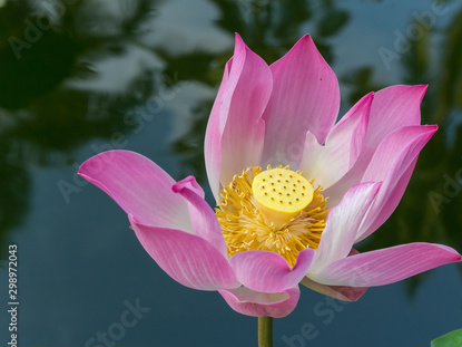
depth from camera for the pink petal @ column 239, row 115
Measure in centimeters. No need to be exact. Say it as you would aloud. -> Forty-one centimetres
Let's figure out how wide the yellow seed pod is. Measure in centimeters. No need to be exact. Say it as you would aloud. -> Three centimetres
Quick one: is the pink lotus flower @ column 276, row 190 under 30 centimetres wide? -> Yes
How broad is the yellow stamen cluster in centimeters? No need to be exact. Say it as you would aloud. -> Six centimetres
Can you tell how far the yellow seed pod is from the camera in centimeters? No need to be exact. Say it as you would aloud. -> Forty centimetres
